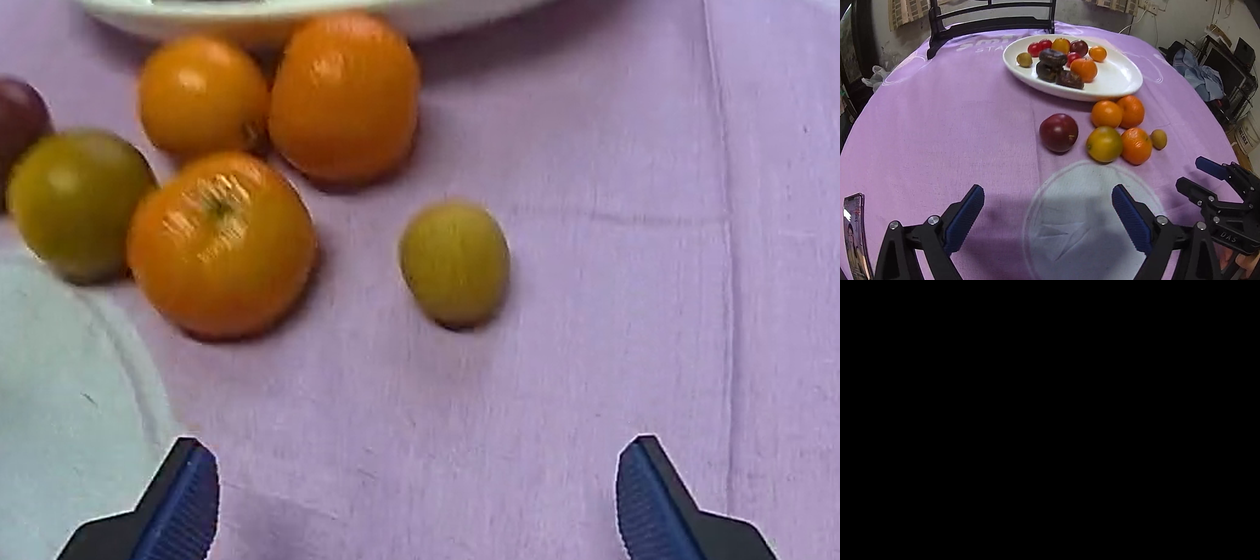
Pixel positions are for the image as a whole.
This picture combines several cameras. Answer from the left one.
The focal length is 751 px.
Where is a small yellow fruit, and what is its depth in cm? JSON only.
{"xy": [454, 261], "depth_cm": 16.2}
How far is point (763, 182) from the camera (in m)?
0.194
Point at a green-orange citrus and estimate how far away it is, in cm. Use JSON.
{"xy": [79, 203], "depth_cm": 16.9}
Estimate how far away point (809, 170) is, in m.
0.195
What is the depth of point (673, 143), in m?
0.208
